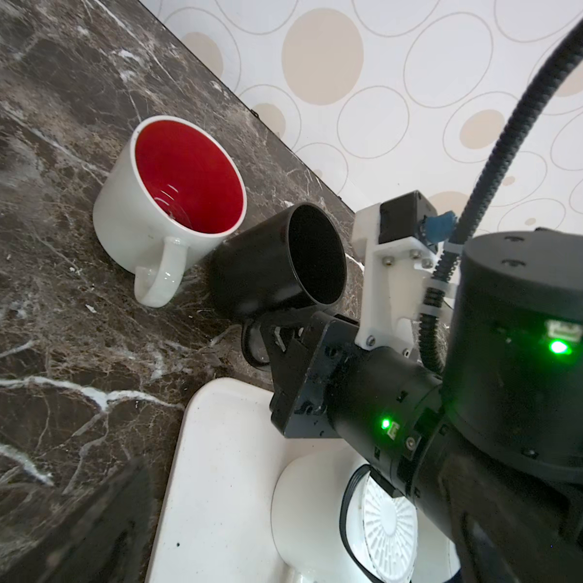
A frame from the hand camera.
The handle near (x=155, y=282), as compared with the black mug near (x=278, y=265), is found further to the left in the image.
Looking at the image, the red-lined white mug near (x=197, y=193) is positioned relative to the handle in this vertical direction: up.
In the image, the sideways direction away from the red-lined white mug near (x=197, y=193) for the gripper is right.
